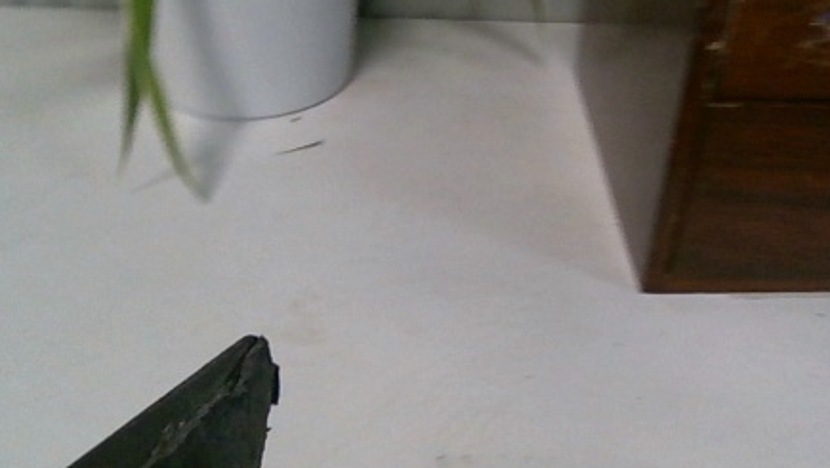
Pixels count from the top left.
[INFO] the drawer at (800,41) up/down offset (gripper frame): down: 0.03 m
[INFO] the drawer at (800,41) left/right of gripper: right
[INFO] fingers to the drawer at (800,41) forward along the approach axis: 0.24 m
